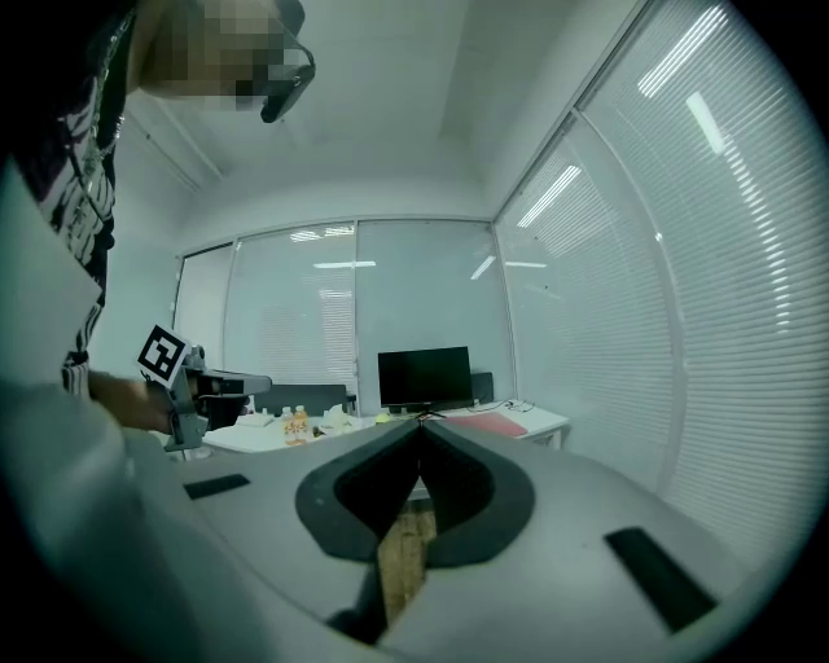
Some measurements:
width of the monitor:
0.37 m.
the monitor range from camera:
1.28 m.
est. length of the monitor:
0.62 m.
